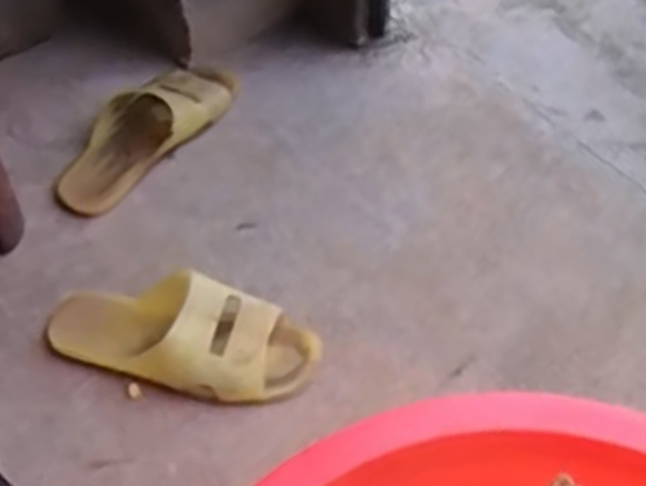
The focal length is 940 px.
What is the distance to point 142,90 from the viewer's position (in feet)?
3.312

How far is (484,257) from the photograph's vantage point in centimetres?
92.7

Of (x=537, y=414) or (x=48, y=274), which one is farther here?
(x=48, y=274)

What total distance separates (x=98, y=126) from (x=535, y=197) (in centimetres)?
46.8

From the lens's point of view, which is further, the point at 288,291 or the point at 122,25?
the point at 122,25

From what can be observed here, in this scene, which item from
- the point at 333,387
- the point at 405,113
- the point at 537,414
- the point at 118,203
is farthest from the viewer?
the point at 405,113

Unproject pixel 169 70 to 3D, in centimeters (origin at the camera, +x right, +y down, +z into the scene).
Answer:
(-17.4, -19.5, 104.6)

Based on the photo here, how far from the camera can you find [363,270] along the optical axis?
915 mm

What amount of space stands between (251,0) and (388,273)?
0.359 m

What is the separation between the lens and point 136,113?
1.005 m

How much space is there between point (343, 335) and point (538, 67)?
1.431 ft

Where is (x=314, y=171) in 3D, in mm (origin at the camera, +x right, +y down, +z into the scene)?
(-9, -77, 1003)

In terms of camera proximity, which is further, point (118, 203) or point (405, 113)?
point (405, 113)

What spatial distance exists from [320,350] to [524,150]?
1.098 ft

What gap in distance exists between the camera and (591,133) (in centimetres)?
103.4

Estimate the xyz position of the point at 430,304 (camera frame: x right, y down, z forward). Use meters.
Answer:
(0.101, 0.057, 0.892)

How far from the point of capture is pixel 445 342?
86.9 cm

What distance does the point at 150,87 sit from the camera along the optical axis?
100.3 cm

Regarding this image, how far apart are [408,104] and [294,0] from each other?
7.01 inches

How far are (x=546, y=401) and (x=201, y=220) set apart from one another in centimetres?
41.7

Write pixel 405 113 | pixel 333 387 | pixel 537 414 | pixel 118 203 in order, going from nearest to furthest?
pixel 537 414 → pixel 333 387 → pixel 118 203 → pixel 405 113

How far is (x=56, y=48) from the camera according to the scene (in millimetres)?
1070

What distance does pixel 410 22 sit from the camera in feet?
3.726
